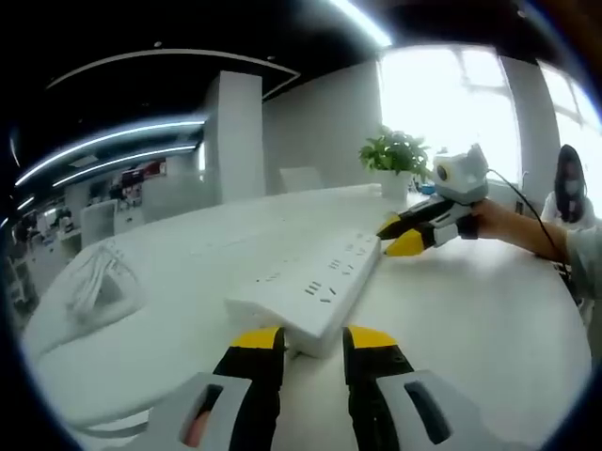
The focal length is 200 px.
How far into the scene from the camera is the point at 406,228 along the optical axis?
274 mm

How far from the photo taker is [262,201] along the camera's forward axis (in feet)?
2.518

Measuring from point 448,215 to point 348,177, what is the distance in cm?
244.9

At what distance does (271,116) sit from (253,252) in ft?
11.576

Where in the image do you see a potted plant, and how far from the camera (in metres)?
(395, 161), 0.796 metres

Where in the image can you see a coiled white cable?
[93,276]

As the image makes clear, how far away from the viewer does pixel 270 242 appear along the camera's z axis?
324 millimetres

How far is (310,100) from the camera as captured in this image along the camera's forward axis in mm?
2504

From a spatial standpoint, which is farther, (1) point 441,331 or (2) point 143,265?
(2) point 143,265

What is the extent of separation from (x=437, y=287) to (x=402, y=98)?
251.8 centimetres

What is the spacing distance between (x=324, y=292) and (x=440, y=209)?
23.4 cm

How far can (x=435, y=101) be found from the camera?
1516 mm

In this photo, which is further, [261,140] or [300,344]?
[261,140]

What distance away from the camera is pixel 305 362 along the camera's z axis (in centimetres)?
11.1

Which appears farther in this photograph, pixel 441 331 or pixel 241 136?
pixel 241 136

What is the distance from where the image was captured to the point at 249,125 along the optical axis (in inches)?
100.44

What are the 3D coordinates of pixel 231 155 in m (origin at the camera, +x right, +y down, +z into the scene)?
(-1.072, -1.120, 2.499)

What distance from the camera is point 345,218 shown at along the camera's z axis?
0.461 m

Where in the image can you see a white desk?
(488, 318)

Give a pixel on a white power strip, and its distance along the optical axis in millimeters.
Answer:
(315,283), 151 millimeters

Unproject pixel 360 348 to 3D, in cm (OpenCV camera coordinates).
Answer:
(2.5, 5.3, 8.2)
